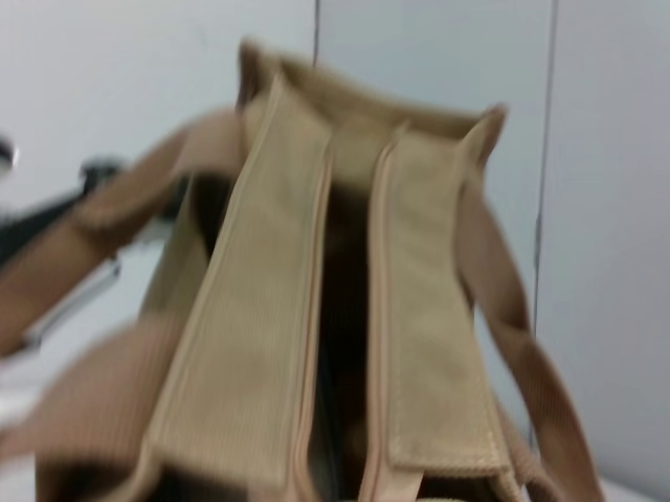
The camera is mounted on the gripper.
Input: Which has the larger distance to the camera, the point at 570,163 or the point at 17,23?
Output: point at 17,23
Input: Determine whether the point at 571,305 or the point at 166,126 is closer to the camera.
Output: point at 571,305
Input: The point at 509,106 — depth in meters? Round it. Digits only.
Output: 0.64
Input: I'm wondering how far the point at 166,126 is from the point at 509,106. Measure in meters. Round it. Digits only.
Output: 0.44
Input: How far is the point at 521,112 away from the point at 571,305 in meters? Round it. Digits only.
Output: 0.19
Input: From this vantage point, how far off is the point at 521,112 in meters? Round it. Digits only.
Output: 0.63
